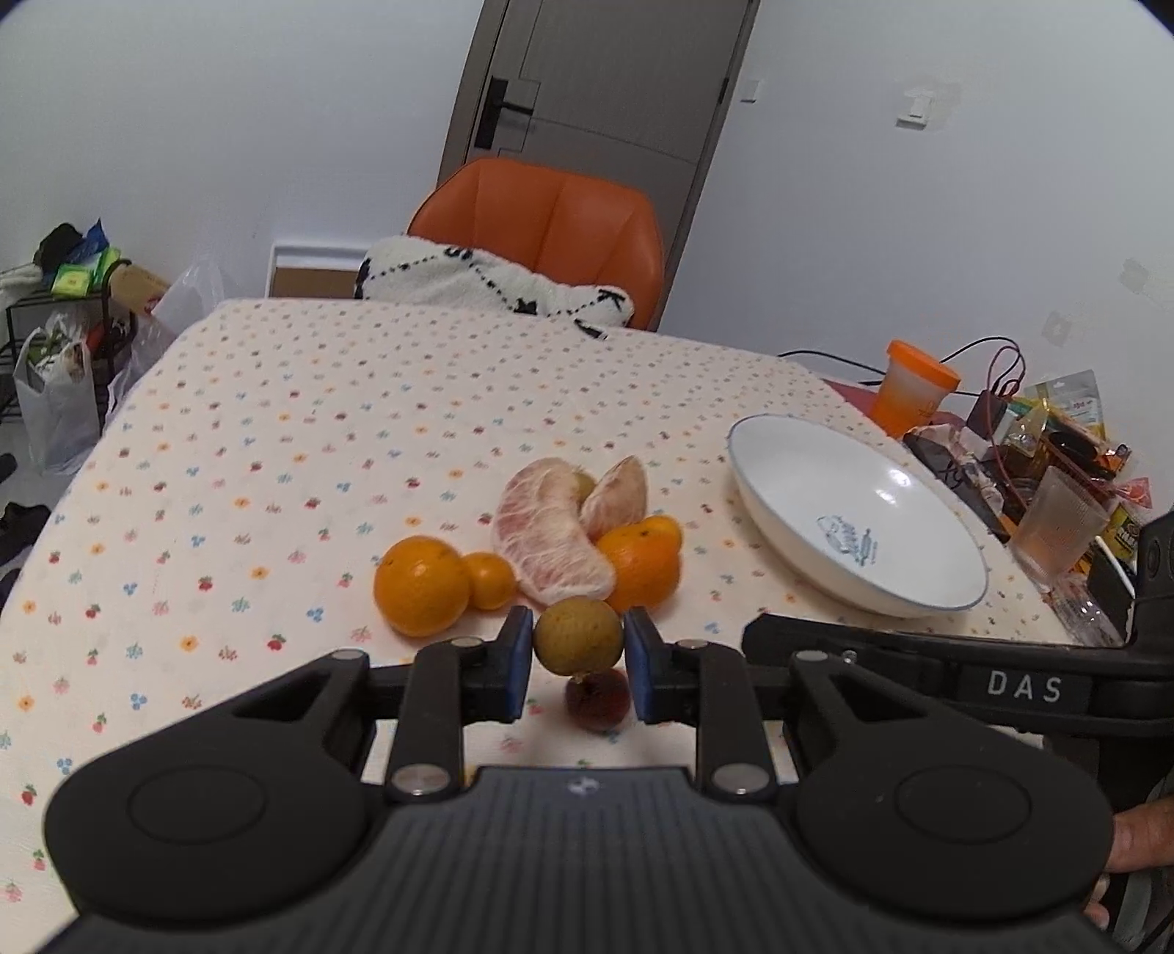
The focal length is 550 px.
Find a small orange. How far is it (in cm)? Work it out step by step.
Location: (490, 580)
Edge pixels: (488, 552), (495, 611)
Span in pixels = √((495 - 488)² + (611 - 552)²) = 59 px
Actual span ≈ 2.4 cm
Depth = focal length · actual span / span in pixels = 550 · 2.4 / 59 = 22.4 cm
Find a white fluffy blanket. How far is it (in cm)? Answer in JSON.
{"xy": [500, 283], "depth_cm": 84.6}
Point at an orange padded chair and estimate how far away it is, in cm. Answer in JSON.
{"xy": [544, 228], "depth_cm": 93.6}
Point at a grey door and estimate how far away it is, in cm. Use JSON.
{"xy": [610, 81], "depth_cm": 135.2}
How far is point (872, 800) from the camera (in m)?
0.05
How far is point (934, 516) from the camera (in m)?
0.35
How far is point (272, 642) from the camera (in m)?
0.18
